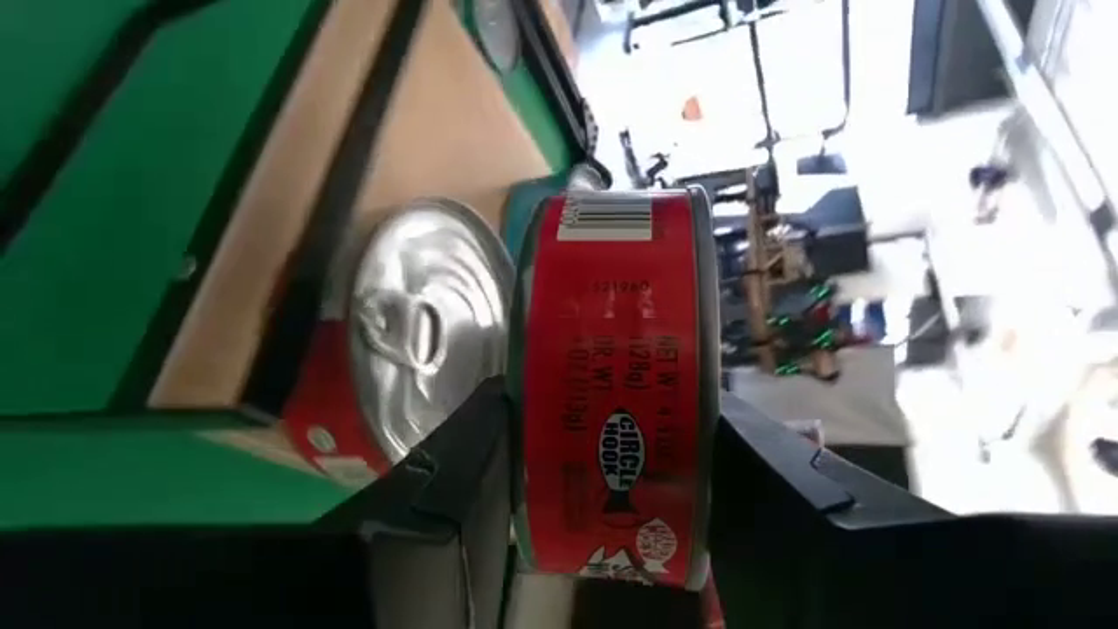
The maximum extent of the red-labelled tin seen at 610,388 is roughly 7 centimetres.
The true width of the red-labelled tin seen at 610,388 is 3 centimetres.
